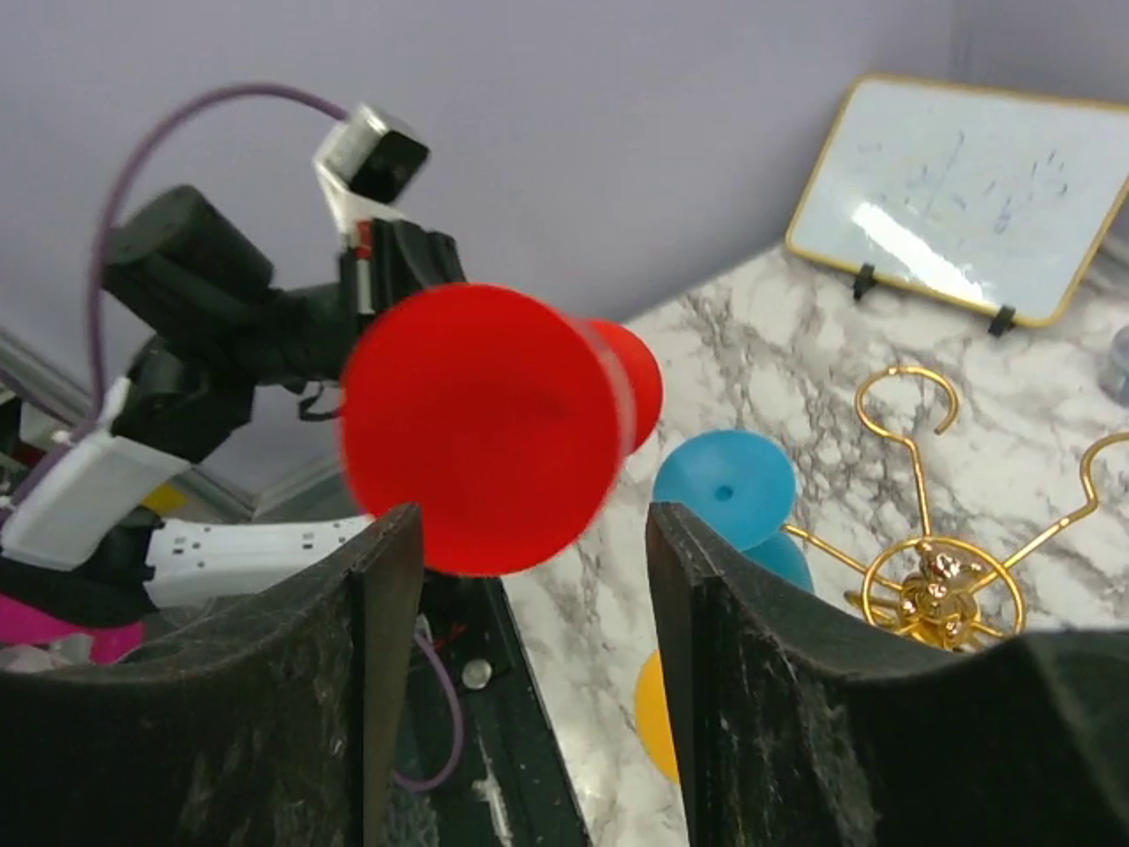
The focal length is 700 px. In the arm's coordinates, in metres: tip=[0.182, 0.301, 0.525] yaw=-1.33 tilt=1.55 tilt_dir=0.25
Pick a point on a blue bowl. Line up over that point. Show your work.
Blue bowl: at (727, 475)
Spot straight below the gripper: (759, 834)
Offset right in the picture: about 0.035 m (measured in the arm's xy plane; from this camera angle, the point appears left of the landing spot)
Offset up in the picture: about 0.131 m
Picture right, in the arm's axes = (cos(yaw), sin(yaw)) = (cos(-1.33), sin(-1.33)) = (0.238, -0.971)
Picture up, in the arm's axes = (-sin(yaw), cos(yaw)) = (0.971, 0.238)
Move = offset right * picture right + offset up * picture up = 0.035 * (0.238, -0.971) + 0.131 * (0.971, 0.238) = (0.136, -0.003) m
Target = tip + move = (0.182, 0.301) + (0.136, -0.003) = (0.318, 0.298) m
Distance to move = sqrt(0.136^2 + (-0.003)^2) = 0.136 m
Lined up before the move (within 0.02 m)? 0.136 >= 0.02, so no
